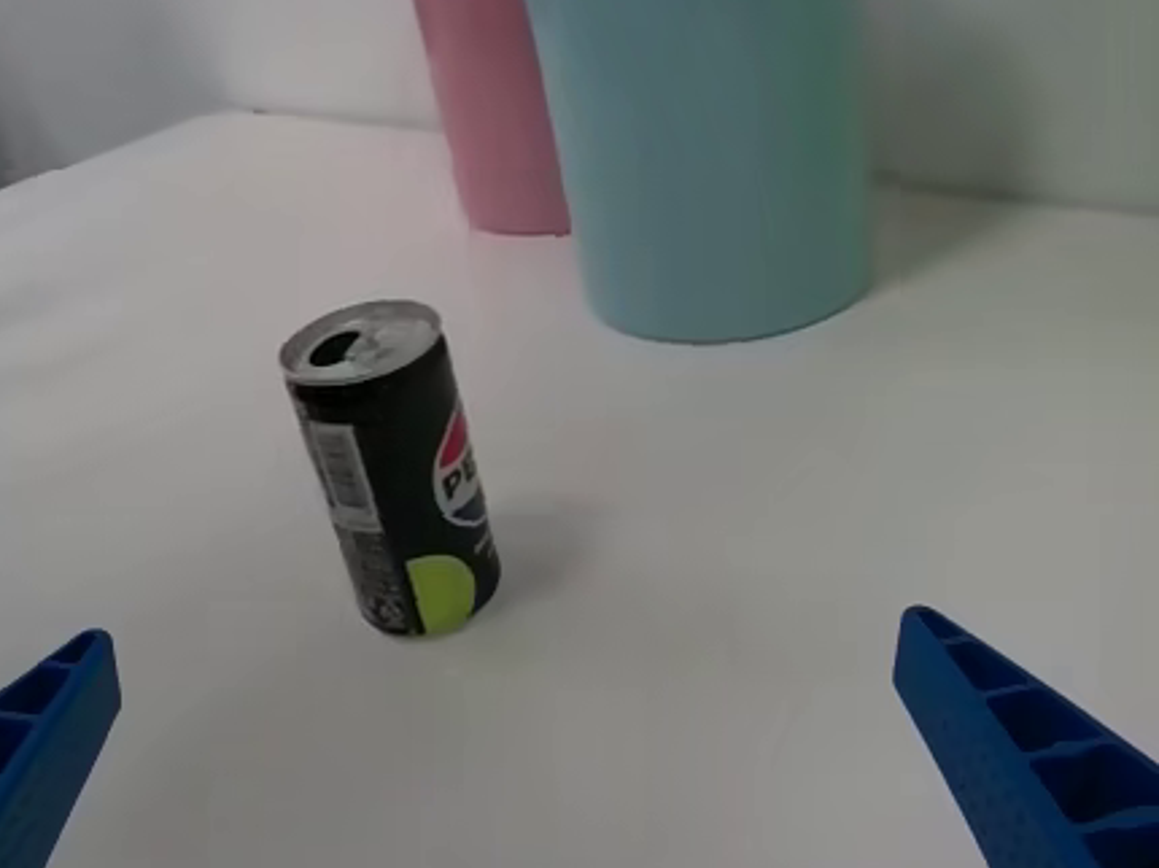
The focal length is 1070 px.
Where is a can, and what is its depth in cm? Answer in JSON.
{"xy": [378, 411], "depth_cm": 31.7}
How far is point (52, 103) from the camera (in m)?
1.52
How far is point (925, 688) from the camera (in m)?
0.14
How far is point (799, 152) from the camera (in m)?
0.46
